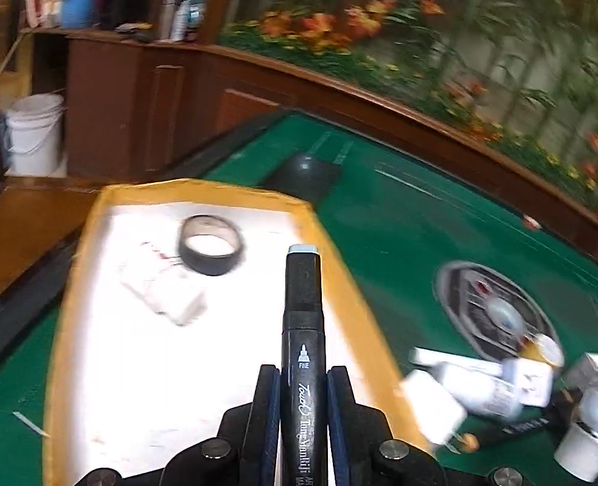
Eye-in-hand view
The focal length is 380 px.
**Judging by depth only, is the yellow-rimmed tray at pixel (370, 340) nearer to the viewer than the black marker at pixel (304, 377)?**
nope

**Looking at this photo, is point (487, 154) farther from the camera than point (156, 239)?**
yep

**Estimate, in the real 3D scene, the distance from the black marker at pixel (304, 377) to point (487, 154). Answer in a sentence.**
The distance of the black marker at pixel (304, 377) from point (487, 154) is about 141.0 cm.

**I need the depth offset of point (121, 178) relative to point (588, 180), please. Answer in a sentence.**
Along the optical axis, point (121, 178) lies beyond point (588, 180) by 32.4 cm.

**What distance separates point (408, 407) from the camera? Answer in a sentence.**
The estimated depth of point (408, 407) from the camera is 19.8 cm.

